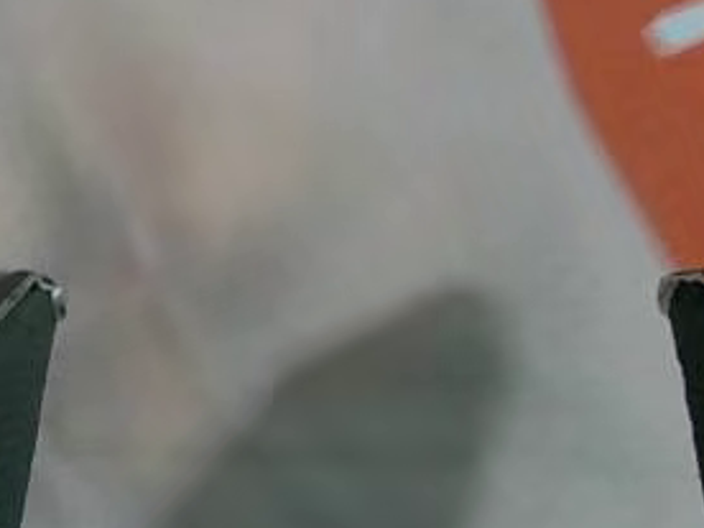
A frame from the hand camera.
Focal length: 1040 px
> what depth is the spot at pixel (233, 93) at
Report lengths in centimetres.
12 centimetres.
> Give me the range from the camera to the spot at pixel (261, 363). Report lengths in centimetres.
12 centimetres.
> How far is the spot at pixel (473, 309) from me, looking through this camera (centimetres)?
13 centimetres.
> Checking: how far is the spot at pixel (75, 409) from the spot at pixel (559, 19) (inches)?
3 inches.
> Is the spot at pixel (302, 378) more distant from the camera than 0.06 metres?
Yep.
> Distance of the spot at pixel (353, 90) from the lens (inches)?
5 inches.
